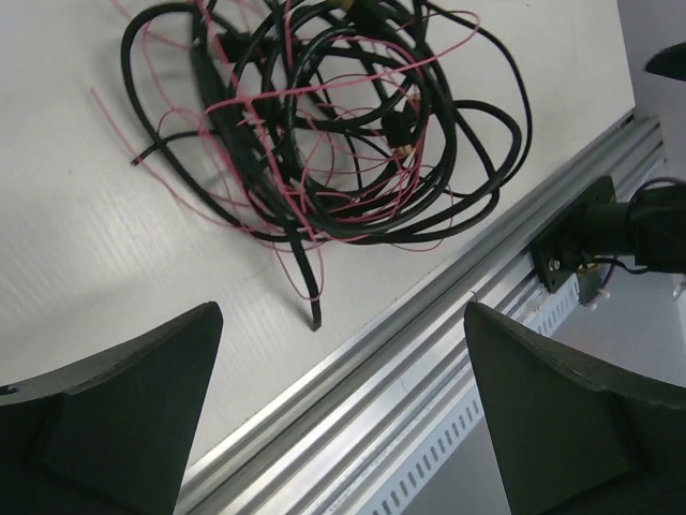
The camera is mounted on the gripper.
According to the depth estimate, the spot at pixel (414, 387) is 37.1 cm from the camera.
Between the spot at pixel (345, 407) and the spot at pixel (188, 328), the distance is 23.4 cm.
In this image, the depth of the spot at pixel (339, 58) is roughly 31.3 cm.
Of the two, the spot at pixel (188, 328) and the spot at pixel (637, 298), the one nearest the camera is the spot at pixel (188, 328).
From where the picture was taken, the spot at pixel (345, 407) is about 32.9 cm away.
